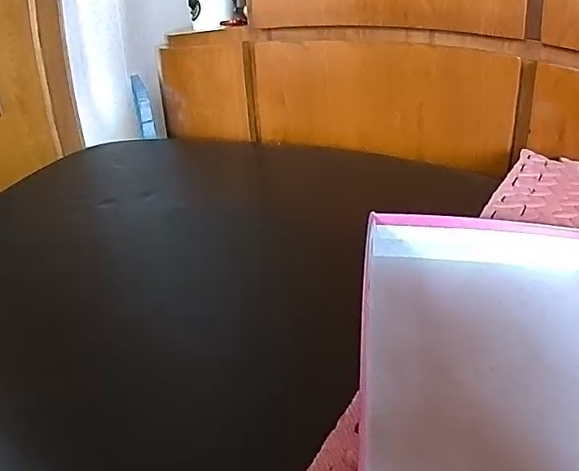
[request] Of the point at (76,354) and the point at (406,355), which one is farther from the camera?
[reply] point at (76,354)
[request] Along the viewing direction, how far away is the point at (462,136), in centimetres? Digits only.
[reply] 58.4
[request] what is distance between the point at (76,354) and the point at (176,73)
(Unit: centimetres) Digits only.
[reply] 61.4
[request] Does the camera see the point at (176,73) from a shorter distance than the point at (222,380)?
[reply] No.
[request] What is the Euclidean distance between the point at (403,159) and the point at (406,355), in centimetres? Digits only.
[reply] 42.0
[request] From where the camera sits, does the point at (403,159) lie nearer than the point at (256,266)?
[reply] No.
[request] How far is the point at (462,136) located from the point at (222,380), in centimetres? Digits only.
[reply] 44.4
